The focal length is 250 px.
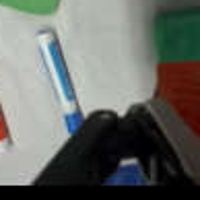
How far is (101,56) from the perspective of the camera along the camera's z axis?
268mm

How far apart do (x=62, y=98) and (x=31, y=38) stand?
0.072 metres

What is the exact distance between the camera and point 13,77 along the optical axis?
307mm

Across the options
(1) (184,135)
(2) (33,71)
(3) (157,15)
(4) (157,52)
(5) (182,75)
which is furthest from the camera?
(2) (33,71)

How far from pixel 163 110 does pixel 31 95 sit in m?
0.234

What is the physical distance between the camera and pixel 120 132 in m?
0.110

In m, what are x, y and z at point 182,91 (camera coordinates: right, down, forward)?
(0.039, -0.003, 0.116)

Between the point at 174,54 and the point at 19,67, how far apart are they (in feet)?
0.591

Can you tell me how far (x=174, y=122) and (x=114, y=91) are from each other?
18.9 cm

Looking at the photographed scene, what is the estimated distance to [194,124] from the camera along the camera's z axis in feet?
0.368

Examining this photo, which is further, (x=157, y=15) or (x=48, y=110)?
(x=48, y=110)

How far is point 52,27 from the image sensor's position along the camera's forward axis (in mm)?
268

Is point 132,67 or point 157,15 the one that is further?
point 132,67

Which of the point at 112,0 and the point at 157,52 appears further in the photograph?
the point at 112,0

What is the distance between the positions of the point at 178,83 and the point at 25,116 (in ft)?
0.787

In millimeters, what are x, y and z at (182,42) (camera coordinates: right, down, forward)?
(66, -46, 190)

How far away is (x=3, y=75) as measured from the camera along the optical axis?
309mm

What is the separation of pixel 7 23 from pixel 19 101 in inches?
3.61

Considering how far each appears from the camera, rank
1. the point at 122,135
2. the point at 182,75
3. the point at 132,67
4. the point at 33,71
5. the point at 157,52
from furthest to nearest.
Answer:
the point at 33,71 > the point at 132,67 > the point at 157,52 > the point at 182,75 > the point at 122,135

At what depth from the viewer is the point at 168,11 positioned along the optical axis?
22.7 cm

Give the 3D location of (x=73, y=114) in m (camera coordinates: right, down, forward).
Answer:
(-0.028, 0.015, 0.295)

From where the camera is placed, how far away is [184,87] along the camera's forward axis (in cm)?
11.9

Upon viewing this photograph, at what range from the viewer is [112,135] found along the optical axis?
10.8 cm
